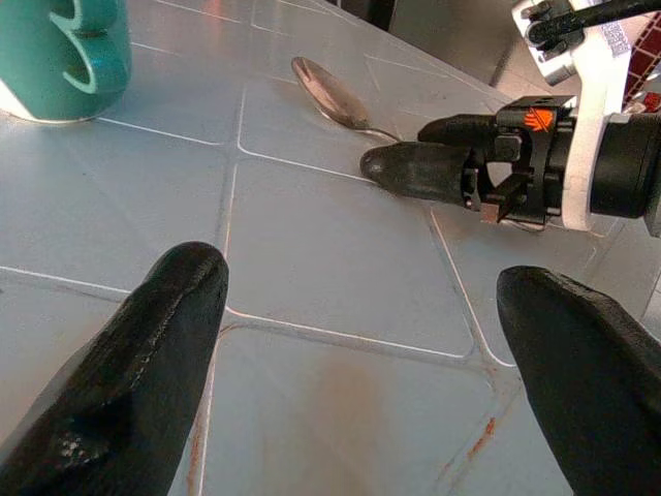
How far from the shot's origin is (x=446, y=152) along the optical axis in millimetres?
208

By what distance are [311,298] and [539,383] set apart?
100mm

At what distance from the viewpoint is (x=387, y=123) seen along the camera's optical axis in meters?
0.302

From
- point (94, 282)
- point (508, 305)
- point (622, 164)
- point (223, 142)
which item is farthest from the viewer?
point (223, 142)

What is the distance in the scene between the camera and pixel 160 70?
0.920ft

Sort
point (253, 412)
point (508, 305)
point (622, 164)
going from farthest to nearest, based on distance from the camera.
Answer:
point (622, 164) > point (253, 412) > point (508, 305)

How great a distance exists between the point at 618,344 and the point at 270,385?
4.07 inches

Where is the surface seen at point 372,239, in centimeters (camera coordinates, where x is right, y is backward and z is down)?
(1.9, -20.5, -0.4)

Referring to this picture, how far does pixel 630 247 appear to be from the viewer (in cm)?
25.3

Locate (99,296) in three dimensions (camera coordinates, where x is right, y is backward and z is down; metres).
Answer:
(-0.083, -0.148, 0.017)

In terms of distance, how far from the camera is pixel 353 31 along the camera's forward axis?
1.472 feet

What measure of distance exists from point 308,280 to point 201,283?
96 mm

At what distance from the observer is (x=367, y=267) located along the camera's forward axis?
0.190 metres

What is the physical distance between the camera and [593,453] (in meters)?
0.068

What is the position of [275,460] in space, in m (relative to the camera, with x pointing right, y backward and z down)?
(-0.017, -0.123, 0.063)

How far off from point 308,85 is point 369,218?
0.117m

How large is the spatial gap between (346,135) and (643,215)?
0.548 feet

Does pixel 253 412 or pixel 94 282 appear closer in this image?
pixel 253 412

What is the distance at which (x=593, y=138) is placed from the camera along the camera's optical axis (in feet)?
0.593

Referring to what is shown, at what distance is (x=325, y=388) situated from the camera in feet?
0.471

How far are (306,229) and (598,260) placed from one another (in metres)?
0.166

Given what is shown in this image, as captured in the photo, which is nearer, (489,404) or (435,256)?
(489,404)

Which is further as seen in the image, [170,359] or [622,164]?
[622,164]
